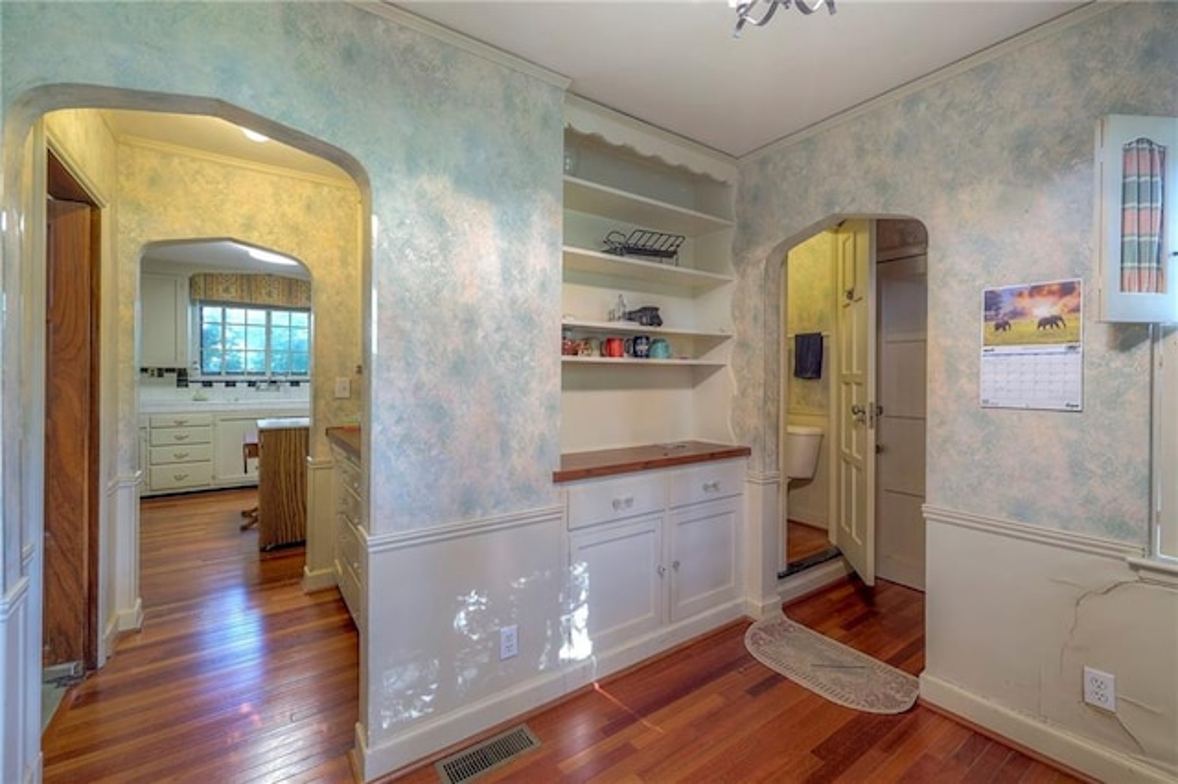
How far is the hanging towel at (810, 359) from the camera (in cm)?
412.9
